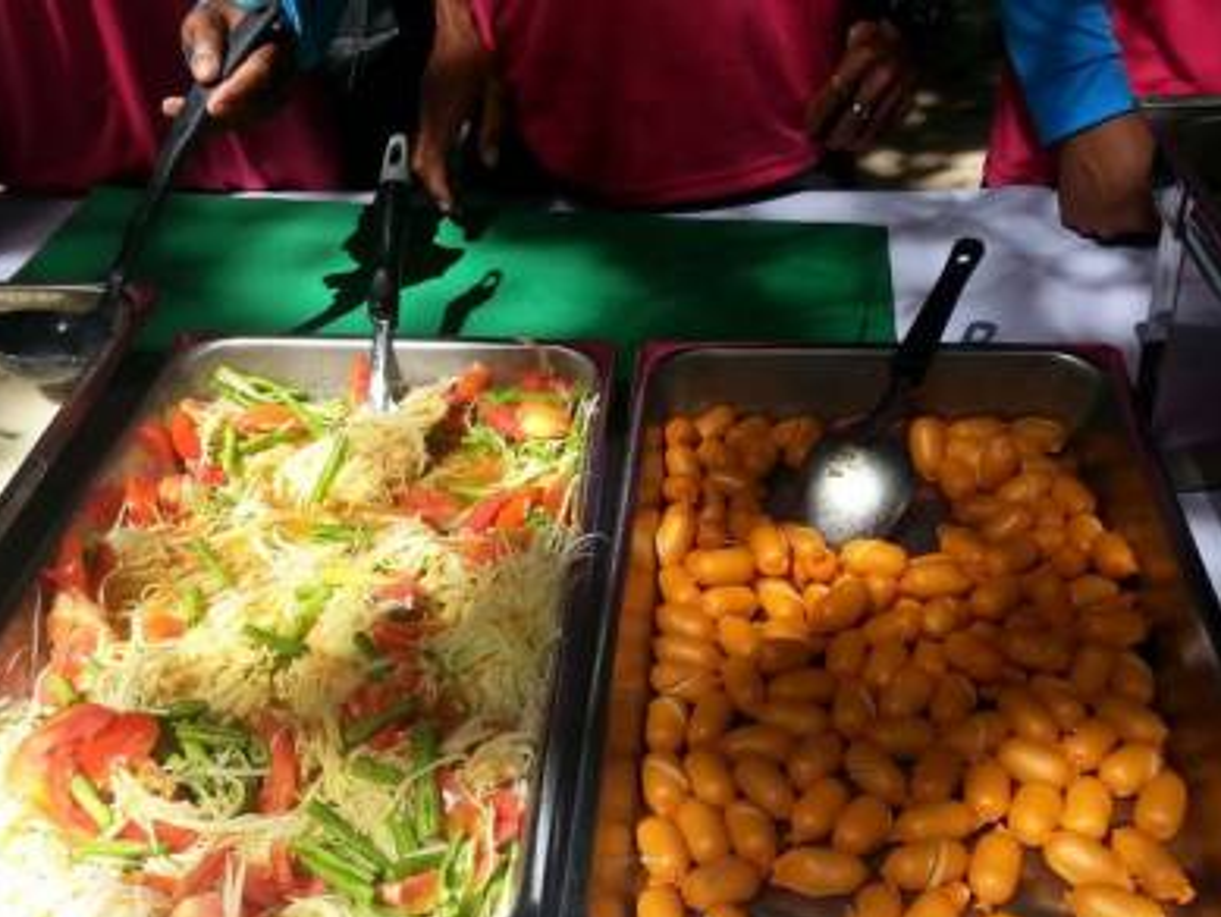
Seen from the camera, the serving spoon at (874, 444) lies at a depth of 1092 mm.
